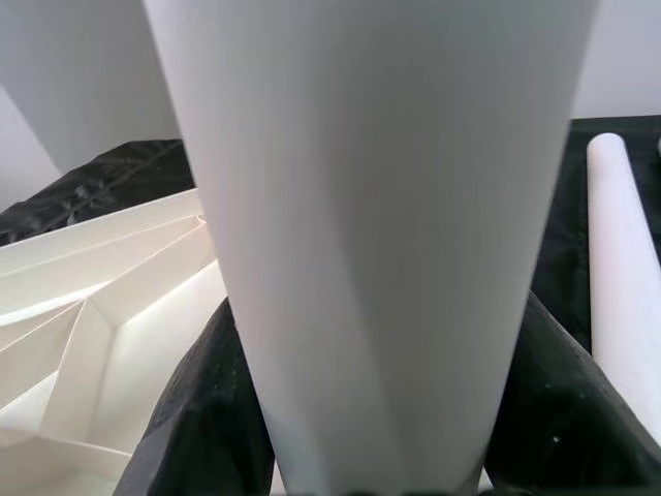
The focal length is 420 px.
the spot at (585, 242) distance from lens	30.2 centimetres
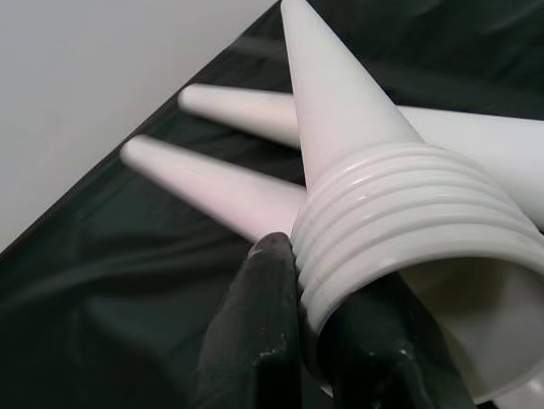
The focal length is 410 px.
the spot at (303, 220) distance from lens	7.8 centimetres
